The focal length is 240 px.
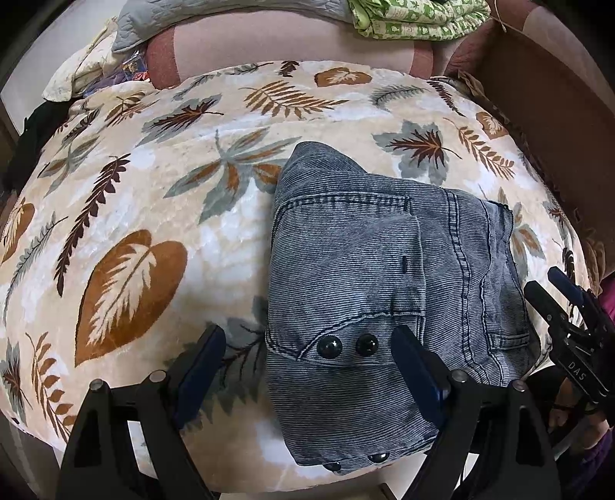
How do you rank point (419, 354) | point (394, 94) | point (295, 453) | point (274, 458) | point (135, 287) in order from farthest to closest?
point (394, 94), point (135, 287), point (274, 458), point (295, 453), point (419, 354)

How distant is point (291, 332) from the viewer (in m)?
0.138

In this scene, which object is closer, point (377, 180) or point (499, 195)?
point (377, 180)

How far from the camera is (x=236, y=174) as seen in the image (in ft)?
0.794

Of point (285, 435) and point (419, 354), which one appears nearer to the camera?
point (419, 354)

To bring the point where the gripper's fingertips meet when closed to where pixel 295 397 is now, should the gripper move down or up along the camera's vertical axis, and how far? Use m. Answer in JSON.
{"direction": "down", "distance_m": 0.045}

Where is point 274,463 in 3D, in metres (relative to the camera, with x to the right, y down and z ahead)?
(-0.025, 0.151, 0.131)

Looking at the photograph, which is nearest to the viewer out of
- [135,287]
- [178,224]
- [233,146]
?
[135,287]

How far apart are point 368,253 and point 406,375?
0.076 meters

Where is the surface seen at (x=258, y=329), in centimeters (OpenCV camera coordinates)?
(-3.7, 4.9, 17.1)

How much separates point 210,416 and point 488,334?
0.221 m

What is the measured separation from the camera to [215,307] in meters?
0.176

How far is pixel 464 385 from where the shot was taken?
0.061 m

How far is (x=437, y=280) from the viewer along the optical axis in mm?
138

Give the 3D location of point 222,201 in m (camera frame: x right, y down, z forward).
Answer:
(-0.086, -0.064, 0.224)

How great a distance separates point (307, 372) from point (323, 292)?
0.050m

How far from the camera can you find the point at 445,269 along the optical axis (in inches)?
5.59

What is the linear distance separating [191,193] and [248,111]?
18.0 centimetres

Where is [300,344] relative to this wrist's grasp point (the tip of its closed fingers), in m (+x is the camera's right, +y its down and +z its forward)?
(-0.004, 0.013, 0.005)

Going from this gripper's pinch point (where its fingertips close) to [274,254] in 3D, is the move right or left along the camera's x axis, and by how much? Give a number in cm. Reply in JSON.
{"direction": "left", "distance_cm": 2.2}

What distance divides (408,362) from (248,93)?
1.466 ft

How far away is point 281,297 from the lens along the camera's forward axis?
0.146m

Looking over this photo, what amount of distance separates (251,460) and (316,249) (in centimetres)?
16.6

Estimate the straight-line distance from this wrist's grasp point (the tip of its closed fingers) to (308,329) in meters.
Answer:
0.006

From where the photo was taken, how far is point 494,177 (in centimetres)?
28.5

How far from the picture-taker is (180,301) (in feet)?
0.572

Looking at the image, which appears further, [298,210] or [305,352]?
[298,210]
